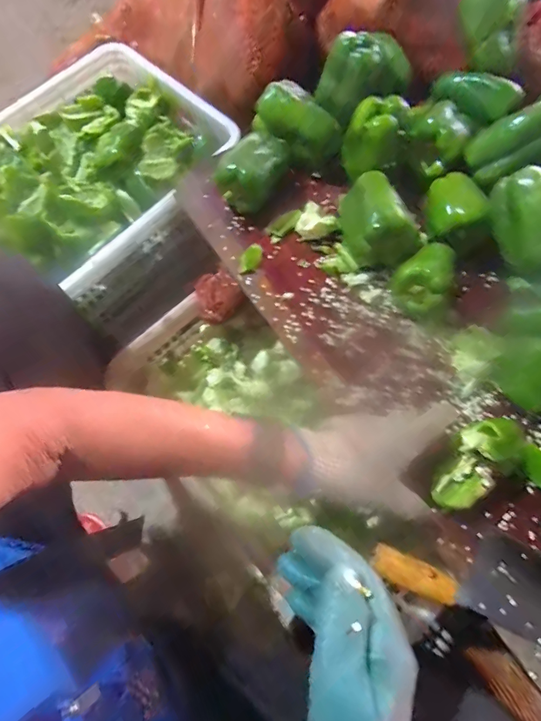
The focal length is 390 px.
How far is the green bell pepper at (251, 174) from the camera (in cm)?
51.9
